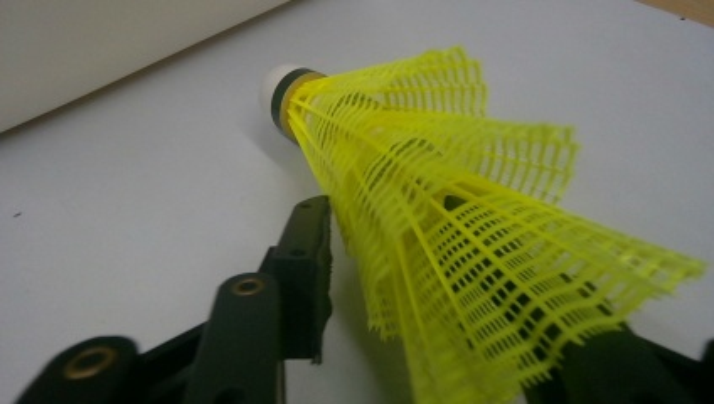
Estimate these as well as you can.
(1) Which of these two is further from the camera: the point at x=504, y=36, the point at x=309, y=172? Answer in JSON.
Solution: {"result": "point at x=504, y=36"}
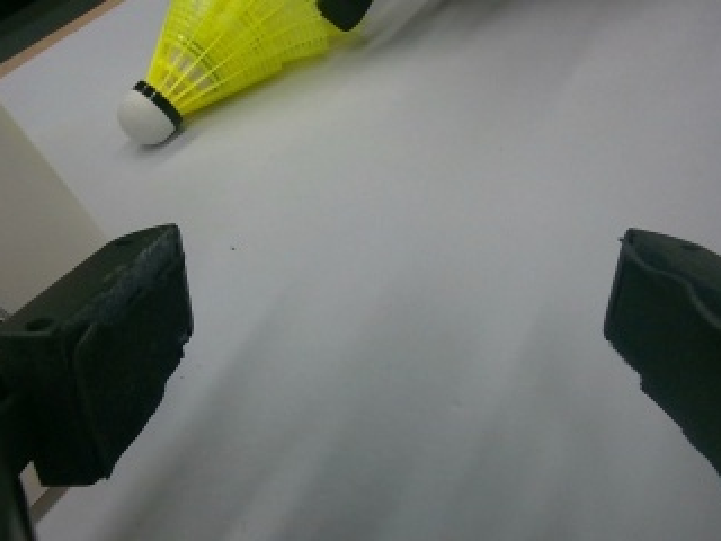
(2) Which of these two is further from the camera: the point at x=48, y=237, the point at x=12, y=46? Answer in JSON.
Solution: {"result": "point at x=12, y=46"}
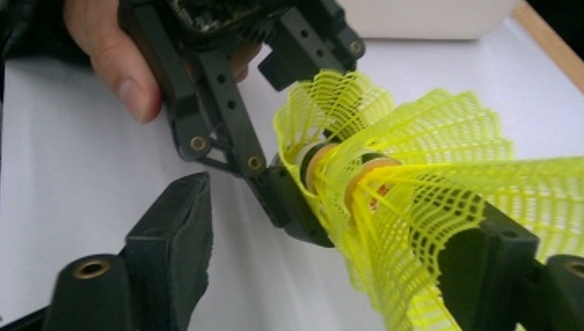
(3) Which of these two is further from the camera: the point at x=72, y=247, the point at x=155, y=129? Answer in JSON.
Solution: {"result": "point at x=155, y=129"}
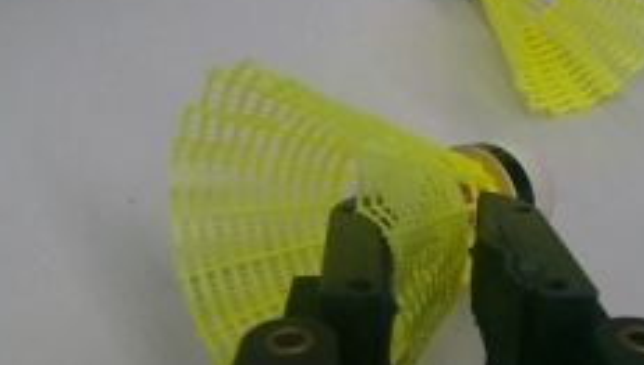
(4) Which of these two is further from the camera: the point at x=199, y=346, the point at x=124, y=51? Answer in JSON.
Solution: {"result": "point at x=124, y=51"}
